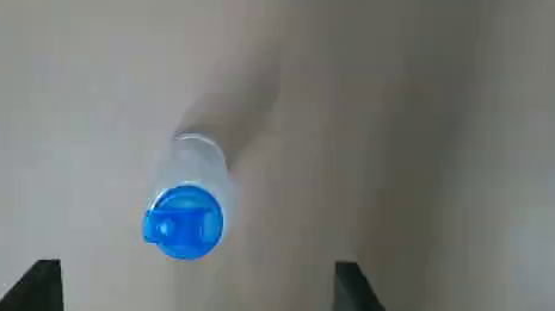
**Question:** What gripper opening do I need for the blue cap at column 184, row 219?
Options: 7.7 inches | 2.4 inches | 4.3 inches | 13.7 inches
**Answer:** 2.4 inches

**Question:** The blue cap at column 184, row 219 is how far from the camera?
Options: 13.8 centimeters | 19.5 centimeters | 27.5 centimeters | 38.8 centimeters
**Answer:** 38.8 centimeters

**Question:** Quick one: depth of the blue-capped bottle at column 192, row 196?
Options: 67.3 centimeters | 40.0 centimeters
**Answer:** 40.0 centimeters

